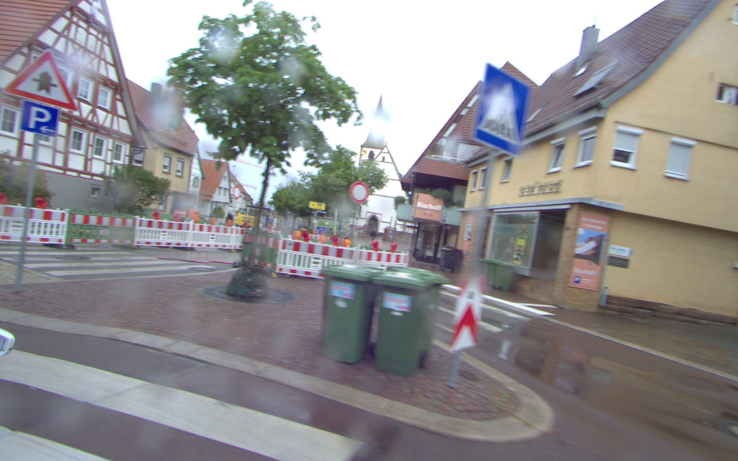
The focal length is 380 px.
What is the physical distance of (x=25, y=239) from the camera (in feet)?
33.9

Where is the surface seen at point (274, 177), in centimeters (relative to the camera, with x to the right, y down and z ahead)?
(-193, -122, 760)

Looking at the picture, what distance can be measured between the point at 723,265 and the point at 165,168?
32.3 meters

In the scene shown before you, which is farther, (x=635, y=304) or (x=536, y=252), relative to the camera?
(x=536, y=252)

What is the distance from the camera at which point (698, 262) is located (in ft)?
41.6

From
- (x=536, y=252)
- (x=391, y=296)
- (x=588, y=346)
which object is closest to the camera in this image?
(x=391, y=296)

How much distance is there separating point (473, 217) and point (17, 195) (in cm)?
2104

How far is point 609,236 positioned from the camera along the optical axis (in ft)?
40.2

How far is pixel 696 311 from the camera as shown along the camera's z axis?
12714 mm

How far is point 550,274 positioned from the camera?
1440cm

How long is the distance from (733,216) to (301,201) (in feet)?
85.4

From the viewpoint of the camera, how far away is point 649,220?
40.9ft

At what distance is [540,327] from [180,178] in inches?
1169

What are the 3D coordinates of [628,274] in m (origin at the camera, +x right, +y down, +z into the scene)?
(8.50, 1.08, 12.51)

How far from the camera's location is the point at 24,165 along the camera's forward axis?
58.0 feet

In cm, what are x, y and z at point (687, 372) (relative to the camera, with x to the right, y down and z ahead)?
(528, 211, 633)

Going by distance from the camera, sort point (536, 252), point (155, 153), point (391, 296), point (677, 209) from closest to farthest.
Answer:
1. point (391, 296)
2. point (677, 209)
3. point (536, 252)
4. point (155, 153)

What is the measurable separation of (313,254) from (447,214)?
17.0 metres

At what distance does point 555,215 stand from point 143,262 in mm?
13883

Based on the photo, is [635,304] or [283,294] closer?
[283,294]

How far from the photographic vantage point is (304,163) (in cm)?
841

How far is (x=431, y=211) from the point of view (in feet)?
85.0

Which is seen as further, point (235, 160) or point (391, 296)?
point (235, 160)
